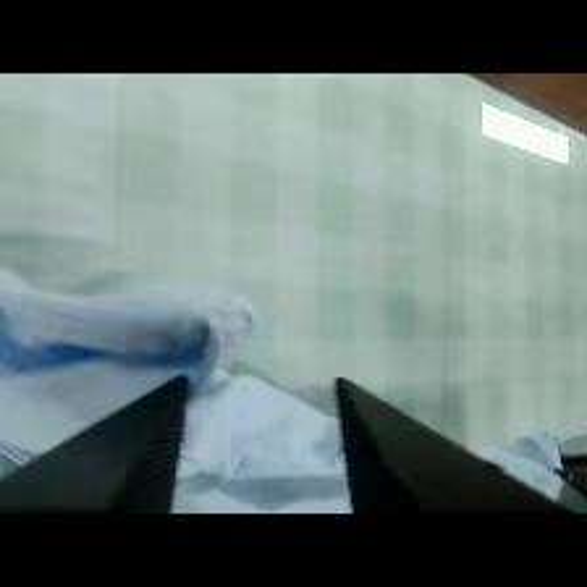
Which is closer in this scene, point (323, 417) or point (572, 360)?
point (323, 417)

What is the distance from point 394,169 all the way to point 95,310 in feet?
0.92

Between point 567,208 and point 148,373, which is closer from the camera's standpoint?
point 148,373

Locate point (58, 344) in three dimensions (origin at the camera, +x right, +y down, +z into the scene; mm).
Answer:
(-106, 20, 312)

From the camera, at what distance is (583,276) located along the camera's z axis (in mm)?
723

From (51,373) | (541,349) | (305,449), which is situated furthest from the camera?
(541,349)

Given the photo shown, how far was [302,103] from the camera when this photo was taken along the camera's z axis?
1.426 feet

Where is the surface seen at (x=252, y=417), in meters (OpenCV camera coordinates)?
(-0.013, 0.071, 0.390)

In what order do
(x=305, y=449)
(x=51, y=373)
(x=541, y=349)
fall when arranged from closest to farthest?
(x=51, y=373), (x=305, y=449), (x=541, y=349)

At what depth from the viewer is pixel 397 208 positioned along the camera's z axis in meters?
0.50

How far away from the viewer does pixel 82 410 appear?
1.043 feet

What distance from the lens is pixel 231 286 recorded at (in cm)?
38.7

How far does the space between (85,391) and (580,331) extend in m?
0.60

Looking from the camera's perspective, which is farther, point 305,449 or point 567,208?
point 567,208

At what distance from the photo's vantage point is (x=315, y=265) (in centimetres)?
43.7

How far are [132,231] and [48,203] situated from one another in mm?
47

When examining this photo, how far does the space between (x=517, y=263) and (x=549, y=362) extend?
0.12 m

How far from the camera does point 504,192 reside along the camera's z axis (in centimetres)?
61.7

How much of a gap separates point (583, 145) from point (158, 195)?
23.49 inches

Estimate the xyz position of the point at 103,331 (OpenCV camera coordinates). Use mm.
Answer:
(-89, 15, 328)

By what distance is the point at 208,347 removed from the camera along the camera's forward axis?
0.37 metres

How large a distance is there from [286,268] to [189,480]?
0.488 ft

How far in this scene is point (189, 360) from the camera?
364mm
